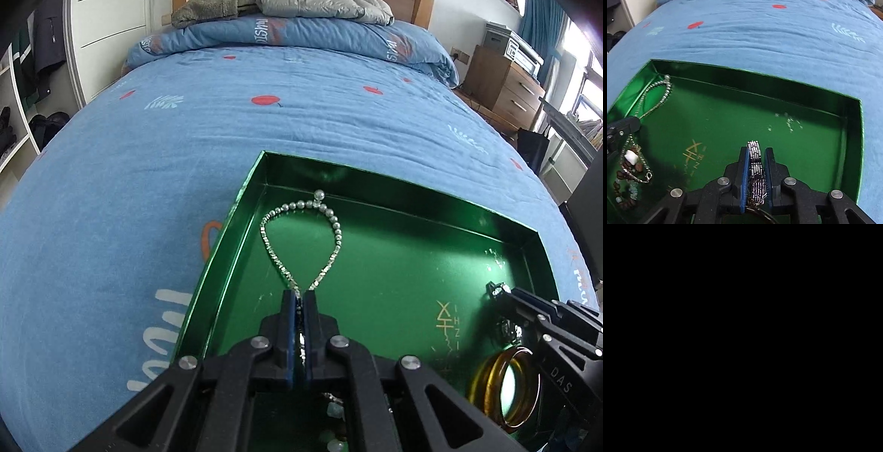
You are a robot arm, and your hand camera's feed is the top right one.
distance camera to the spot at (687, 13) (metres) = 0.434
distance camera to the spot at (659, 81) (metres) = 0.211
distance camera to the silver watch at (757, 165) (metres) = 0.115
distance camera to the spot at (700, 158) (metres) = 0.141
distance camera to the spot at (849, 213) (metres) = 0.046
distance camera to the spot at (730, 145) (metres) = 0.146
